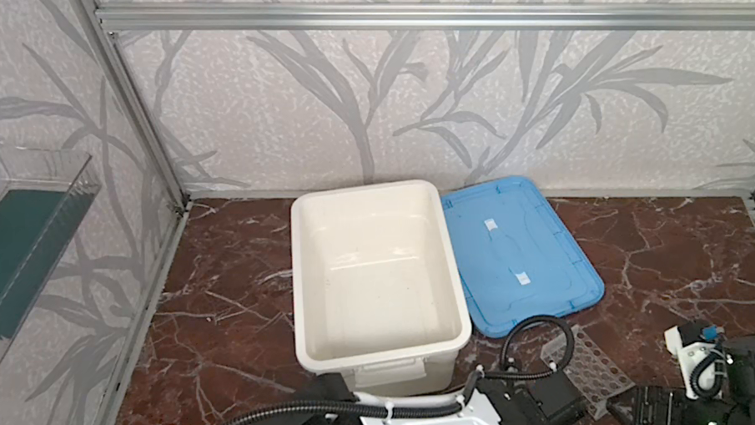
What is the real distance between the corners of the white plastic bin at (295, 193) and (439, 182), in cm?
23.3
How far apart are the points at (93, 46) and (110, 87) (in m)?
0.078
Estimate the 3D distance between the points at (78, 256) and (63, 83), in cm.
26.4
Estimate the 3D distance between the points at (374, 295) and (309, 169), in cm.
32.4
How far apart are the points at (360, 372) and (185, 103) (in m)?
0.622
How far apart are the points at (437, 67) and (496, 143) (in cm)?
20.6
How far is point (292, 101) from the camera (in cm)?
111.1
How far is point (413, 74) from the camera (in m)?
1.079
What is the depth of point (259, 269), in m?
1.123
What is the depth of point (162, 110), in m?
1.119
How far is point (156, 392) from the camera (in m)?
0.967
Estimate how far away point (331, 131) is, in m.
1.169
